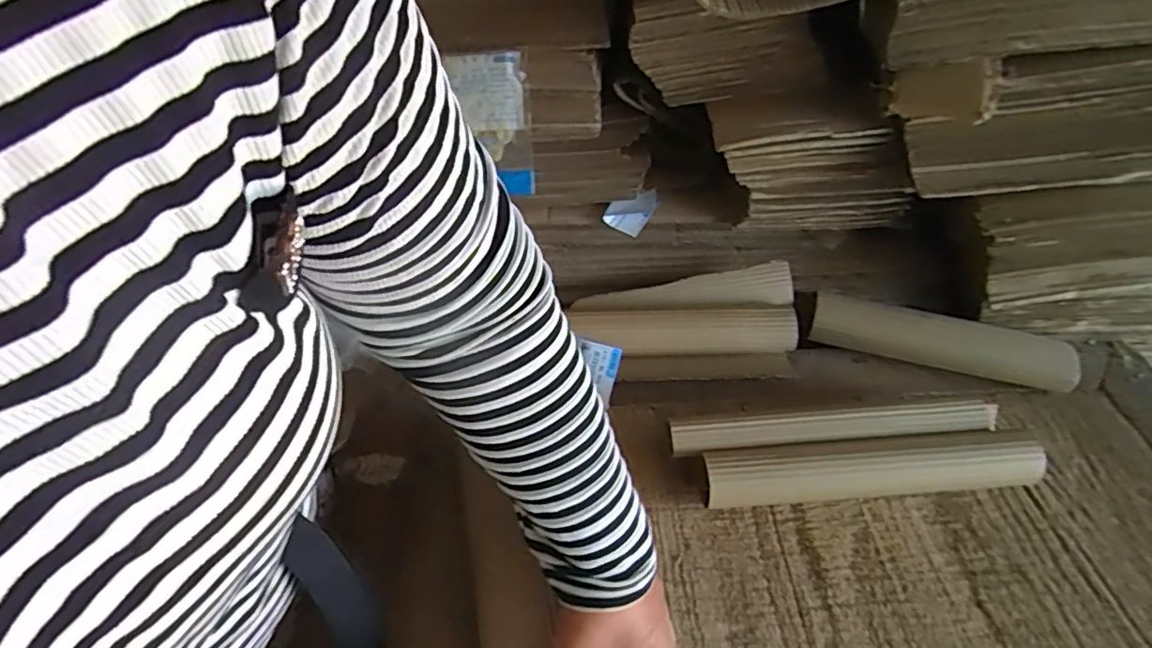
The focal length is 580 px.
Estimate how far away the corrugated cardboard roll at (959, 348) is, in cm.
73.8
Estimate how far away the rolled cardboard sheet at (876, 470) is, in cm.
60.8
